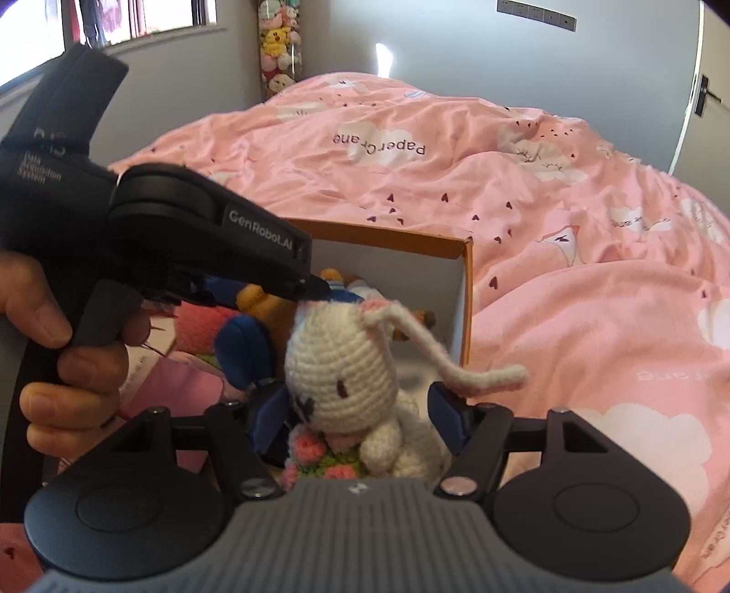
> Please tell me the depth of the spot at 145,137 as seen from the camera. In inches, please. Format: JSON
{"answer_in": 50.2}
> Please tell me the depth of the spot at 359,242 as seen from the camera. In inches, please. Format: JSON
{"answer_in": 9.6}
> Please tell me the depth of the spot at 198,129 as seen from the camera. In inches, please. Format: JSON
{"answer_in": 24.4}
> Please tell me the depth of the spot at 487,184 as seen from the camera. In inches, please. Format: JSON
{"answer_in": 19.7}
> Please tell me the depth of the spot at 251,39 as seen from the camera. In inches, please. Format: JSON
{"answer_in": 62.2}
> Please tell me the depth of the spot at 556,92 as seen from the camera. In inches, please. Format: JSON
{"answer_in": 53.8}
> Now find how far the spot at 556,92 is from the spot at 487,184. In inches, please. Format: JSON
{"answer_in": 61.6}
